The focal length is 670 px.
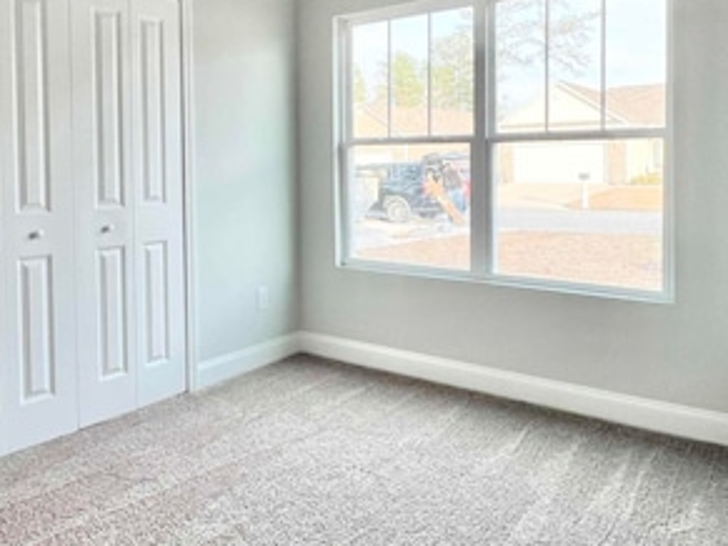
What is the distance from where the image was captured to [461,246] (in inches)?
145

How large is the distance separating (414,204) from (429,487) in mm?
1677

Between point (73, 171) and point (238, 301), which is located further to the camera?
point (238, 301)

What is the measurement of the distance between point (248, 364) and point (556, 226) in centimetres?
188

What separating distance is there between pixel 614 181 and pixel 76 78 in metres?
2.48

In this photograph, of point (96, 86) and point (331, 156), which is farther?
point (331, 156)

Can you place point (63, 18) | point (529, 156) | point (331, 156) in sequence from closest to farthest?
1. point (63, 18)
2. point (529, 156)
3. point (331, 156)

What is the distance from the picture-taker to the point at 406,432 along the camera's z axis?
122 inches

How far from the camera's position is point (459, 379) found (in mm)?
3692

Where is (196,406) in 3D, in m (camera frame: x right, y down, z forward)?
(-0.84, 0.64, 3.39)

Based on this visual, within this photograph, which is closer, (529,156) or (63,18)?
(63,18)

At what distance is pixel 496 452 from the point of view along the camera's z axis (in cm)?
292

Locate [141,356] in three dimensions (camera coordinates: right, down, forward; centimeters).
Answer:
(-111, 39, 333)

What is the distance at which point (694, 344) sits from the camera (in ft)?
9.82

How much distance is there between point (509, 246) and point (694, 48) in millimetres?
1246

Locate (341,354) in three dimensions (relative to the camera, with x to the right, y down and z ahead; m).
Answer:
(-0.15, 0.46, 4.14)

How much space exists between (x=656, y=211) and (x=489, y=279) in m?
0.88

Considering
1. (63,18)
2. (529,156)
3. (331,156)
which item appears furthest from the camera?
(331,156)

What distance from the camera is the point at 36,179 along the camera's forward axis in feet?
9.03

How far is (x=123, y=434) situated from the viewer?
306 centimetres

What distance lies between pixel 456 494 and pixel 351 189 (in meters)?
2.00

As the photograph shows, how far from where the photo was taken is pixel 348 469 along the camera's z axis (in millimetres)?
2753

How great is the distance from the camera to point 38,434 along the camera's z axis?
115 inches
